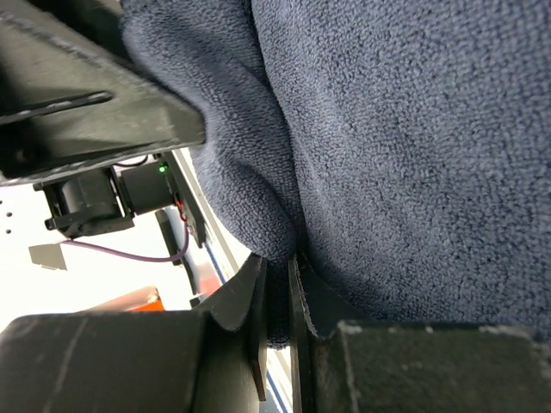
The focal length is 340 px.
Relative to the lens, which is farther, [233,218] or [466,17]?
[233,218]

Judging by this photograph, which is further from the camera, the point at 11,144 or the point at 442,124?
the point at 11,144

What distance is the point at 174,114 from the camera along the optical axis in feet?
0.408

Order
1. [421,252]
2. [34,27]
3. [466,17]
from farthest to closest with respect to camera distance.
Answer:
[34,27]
[421,252]
[466,17]

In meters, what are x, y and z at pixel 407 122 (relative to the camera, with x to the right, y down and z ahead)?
(0.028, -0.020, 0.075)

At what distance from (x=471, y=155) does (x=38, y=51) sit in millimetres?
134

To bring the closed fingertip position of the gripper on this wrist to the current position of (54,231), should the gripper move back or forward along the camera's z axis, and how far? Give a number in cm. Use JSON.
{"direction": "forward", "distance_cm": 23.8}

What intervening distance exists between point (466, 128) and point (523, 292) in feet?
0.107

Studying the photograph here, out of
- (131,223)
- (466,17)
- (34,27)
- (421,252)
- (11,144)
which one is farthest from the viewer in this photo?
(131,223)

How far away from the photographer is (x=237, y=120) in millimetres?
119

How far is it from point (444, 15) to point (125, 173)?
1.415 feet

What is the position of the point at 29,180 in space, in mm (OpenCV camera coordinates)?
(-100, -13, 132)

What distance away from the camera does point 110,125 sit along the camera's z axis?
0.419 feet

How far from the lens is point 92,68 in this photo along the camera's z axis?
0.115m

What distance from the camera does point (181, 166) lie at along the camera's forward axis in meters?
0.433

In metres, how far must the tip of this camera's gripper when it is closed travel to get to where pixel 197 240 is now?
0.311

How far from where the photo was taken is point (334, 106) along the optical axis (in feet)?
0.309

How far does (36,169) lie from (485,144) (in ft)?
0.502

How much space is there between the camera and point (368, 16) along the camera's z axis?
0.249 ft

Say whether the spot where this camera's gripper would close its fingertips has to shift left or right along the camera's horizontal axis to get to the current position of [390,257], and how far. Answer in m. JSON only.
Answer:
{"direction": "right", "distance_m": 0.031}

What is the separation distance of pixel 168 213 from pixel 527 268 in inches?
29.63

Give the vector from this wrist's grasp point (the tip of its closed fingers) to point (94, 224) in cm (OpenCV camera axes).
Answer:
(-21.8, -0.3, 24.2)

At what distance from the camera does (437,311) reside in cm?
8.3

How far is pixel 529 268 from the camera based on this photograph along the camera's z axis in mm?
60

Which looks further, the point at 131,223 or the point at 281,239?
the point at 131,223

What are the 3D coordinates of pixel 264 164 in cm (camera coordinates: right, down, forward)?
(-0.6, -1.7, 12.3)

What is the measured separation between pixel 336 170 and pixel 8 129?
12.4cm
